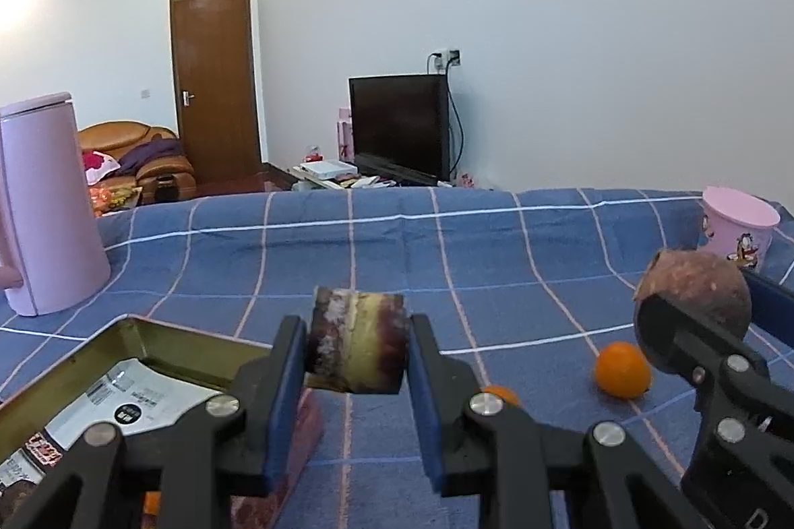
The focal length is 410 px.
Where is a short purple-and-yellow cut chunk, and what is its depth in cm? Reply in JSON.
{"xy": [356, 350], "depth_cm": 11.1}
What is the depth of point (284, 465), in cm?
7.3
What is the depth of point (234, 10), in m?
3.860
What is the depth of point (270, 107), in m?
4.034
